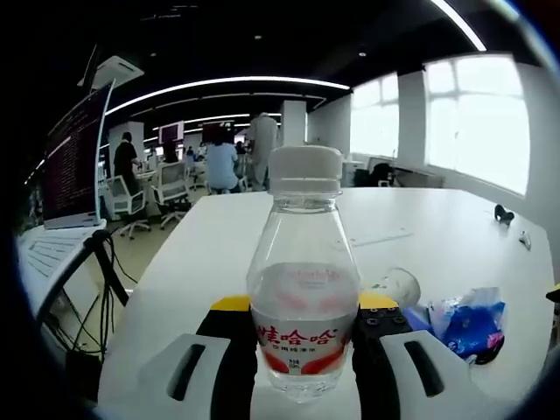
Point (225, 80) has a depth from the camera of 299cm.
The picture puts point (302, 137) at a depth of 541cm.
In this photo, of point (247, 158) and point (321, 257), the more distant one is point (247, 158).
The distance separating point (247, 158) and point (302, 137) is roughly 345cm.
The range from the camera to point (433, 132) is 203cm.
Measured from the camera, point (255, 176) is 253cm away.
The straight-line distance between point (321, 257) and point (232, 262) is 34cm.
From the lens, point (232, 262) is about 36cm away.
